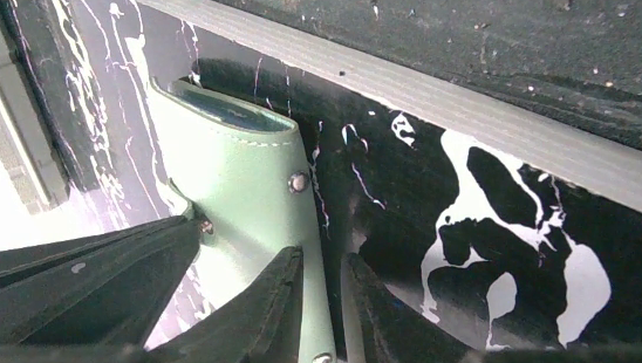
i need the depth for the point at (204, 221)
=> 184 millimetres
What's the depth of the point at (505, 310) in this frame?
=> 110 millimetres
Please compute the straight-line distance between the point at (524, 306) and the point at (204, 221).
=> 116 millimetres
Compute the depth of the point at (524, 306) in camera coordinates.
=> 106 millimetres
